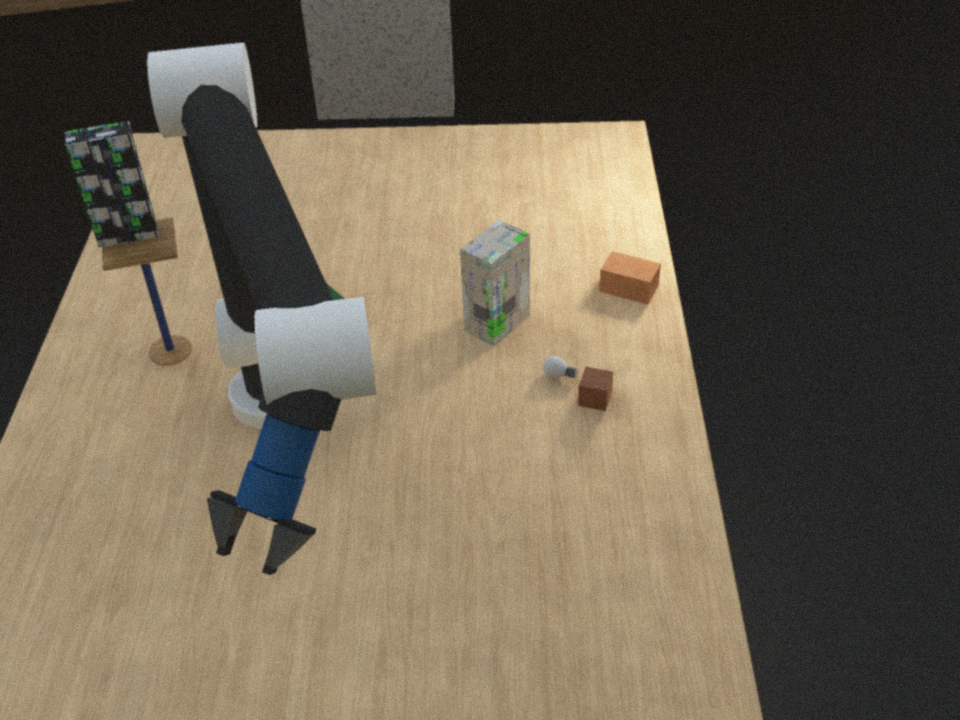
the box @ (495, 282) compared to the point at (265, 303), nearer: the point at (265, 303)
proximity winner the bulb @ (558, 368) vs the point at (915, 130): the bulb @ (558, 368)
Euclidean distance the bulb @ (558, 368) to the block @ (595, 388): 0.08 meters
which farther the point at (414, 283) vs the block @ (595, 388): the point at (414, 283)
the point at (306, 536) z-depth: 1.13 meters
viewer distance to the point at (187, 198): 2.14 meters
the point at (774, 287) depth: 2.93 meters
